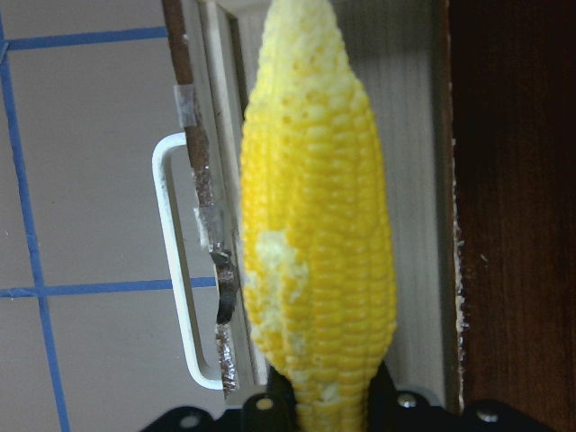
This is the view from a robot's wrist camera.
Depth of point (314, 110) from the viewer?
4.2 inches.

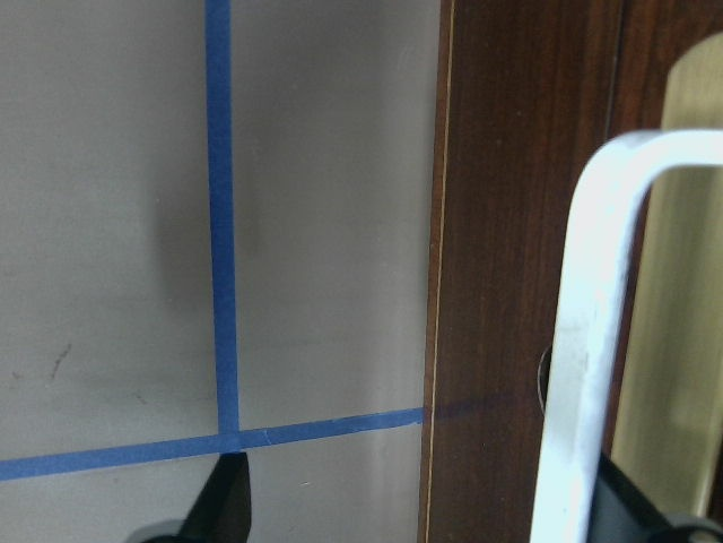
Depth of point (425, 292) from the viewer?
11.0 inches.

